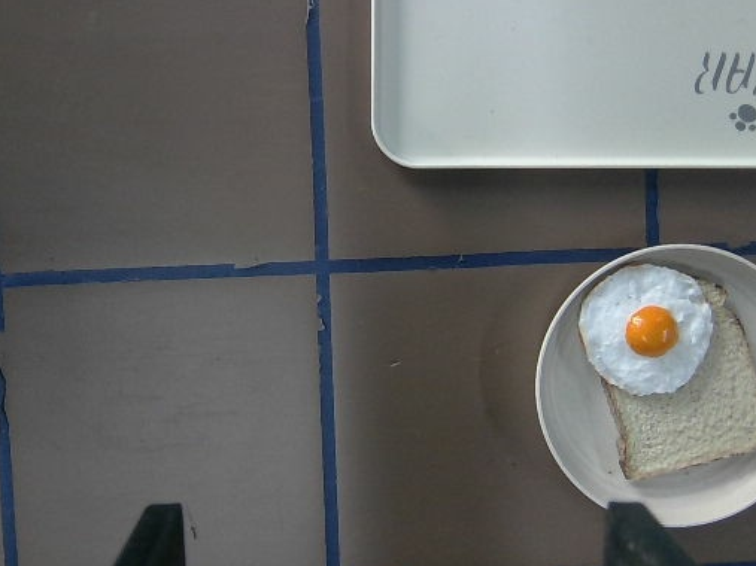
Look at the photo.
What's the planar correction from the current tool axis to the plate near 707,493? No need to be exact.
10 inches to the right, 5 inches down.

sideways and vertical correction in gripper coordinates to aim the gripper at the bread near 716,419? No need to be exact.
10 inches to the right, 3 inches down.

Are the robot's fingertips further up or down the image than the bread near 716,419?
Down.

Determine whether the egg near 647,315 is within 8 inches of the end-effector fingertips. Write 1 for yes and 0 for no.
0

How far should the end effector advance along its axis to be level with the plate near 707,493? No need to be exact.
13 inches.

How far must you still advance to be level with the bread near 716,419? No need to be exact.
13 inches.

